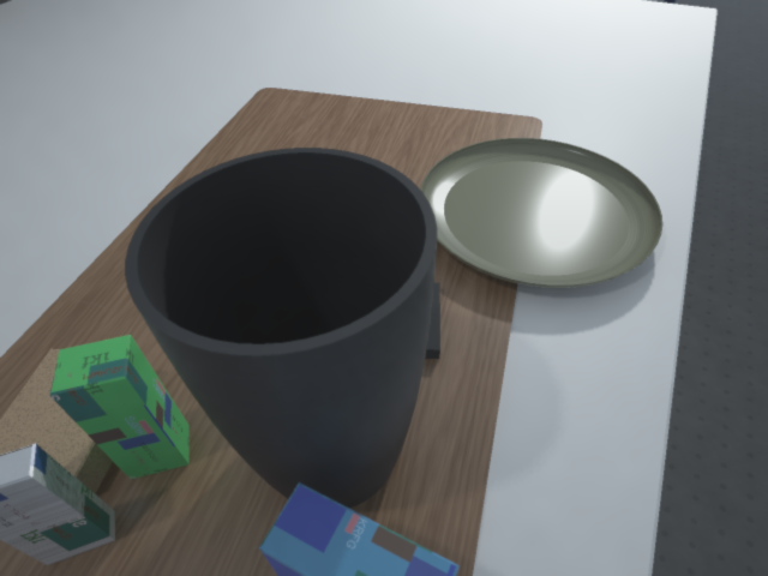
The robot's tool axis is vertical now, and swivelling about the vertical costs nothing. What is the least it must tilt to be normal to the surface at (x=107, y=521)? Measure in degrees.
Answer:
90°
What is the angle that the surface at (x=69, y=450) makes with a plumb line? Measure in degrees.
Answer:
90°
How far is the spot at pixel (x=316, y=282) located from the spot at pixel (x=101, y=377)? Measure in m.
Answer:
0.095 metres
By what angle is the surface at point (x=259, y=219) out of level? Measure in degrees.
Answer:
88°
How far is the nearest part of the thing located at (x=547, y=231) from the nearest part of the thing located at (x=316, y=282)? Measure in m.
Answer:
0.104 metres
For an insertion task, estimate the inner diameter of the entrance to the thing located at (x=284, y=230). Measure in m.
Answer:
0.088 metres
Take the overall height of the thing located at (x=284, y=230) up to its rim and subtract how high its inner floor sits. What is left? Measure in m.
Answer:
0.139 metres
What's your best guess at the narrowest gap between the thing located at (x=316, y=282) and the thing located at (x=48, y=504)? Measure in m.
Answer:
0.062 metres
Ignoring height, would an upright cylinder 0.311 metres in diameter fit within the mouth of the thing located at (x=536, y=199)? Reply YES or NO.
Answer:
NO
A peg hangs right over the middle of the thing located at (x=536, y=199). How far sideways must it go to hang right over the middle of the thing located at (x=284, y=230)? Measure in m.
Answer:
0.229 metres
